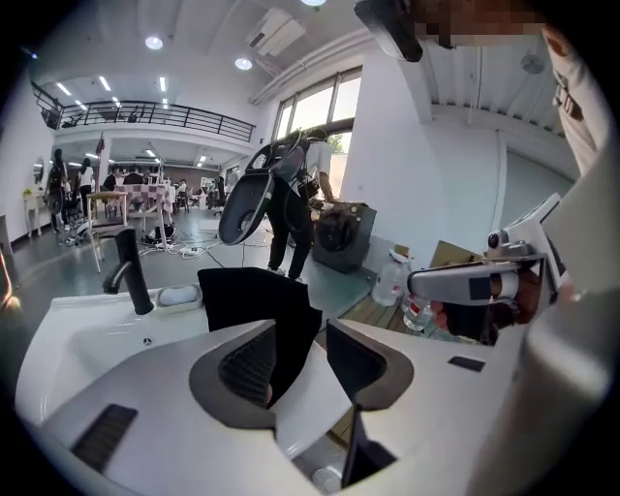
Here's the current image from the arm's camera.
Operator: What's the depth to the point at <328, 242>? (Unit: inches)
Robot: 75.0 in
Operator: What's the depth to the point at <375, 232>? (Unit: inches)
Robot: 85.5 in
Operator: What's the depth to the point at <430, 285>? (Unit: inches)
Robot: 3.9 in
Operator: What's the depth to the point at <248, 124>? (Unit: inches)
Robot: 180.5 in
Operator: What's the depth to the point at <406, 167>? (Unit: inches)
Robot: 68.2 in
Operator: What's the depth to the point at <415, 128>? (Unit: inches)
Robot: 59.4 in
